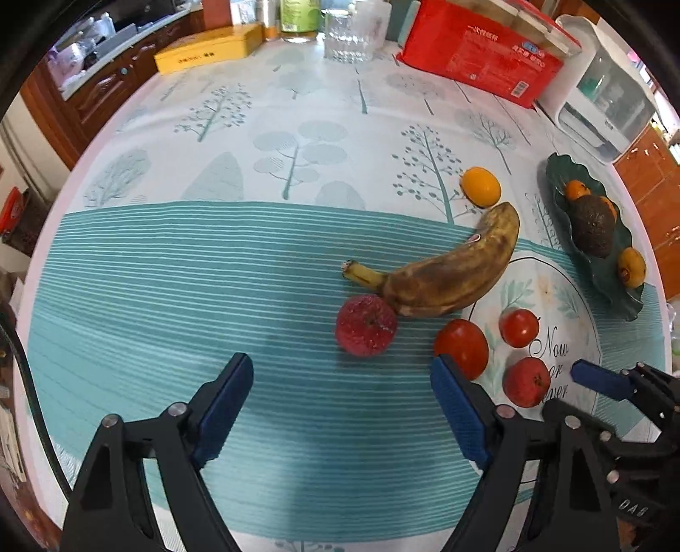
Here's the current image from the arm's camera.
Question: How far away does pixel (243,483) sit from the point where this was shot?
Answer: 0.115 meters

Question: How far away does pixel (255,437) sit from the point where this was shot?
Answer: 0.126 meters

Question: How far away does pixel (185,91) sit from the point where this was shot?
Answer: 0.235 meters

